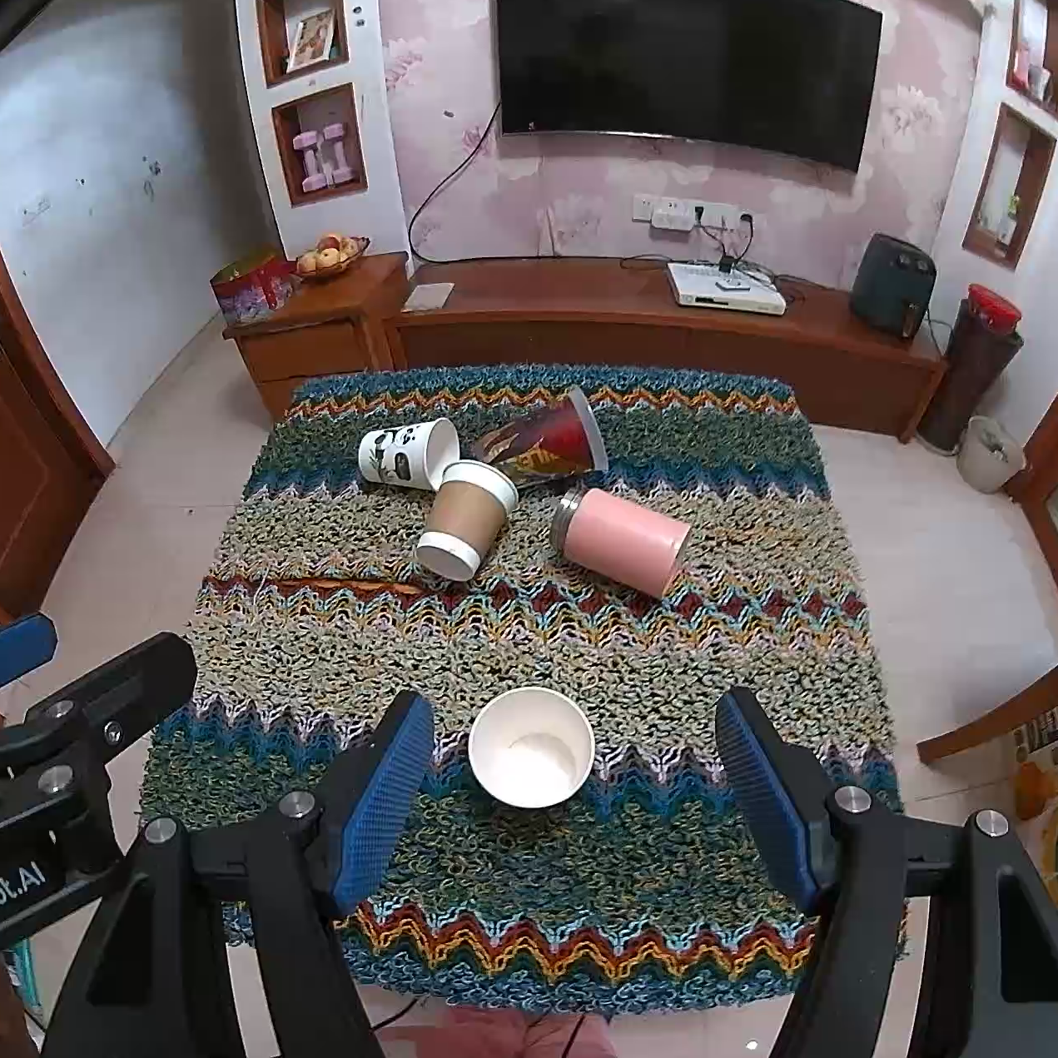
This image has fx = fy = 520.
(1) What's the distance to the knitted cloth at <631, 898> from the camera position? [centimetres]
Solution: Depth: 30.0 centimetres.
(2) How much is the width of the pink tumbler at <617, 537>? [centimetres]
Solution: About 6.2 centimetres across.
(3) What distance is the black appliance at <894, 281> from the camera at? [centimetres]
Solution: Estimated at 117.1 centimetres.
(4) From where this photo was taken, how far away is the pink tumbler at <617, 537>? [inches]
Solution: That's 15.8 inches.
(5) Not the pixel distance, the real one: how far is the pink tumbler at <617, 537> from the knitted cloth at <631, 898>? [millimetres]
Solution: Looks like 271 millimetres.
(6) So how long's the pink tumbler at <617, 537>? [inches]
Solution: About 4.3 inches, I think.
